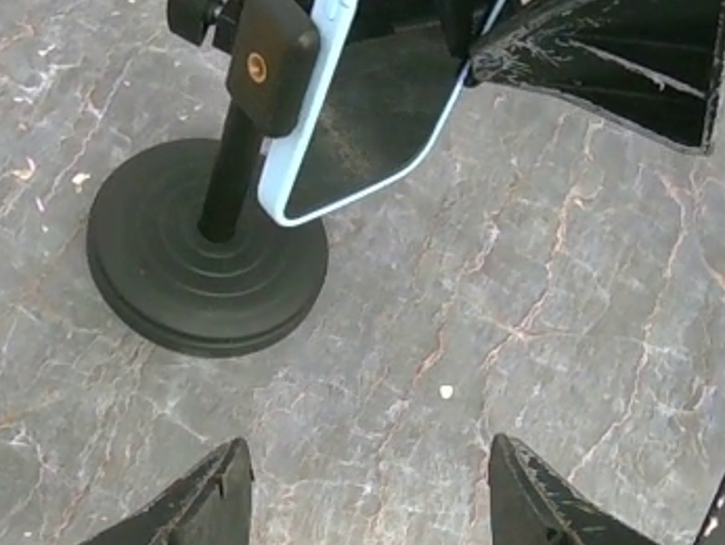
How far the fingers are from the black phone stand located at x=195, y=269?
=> 244 millimetres
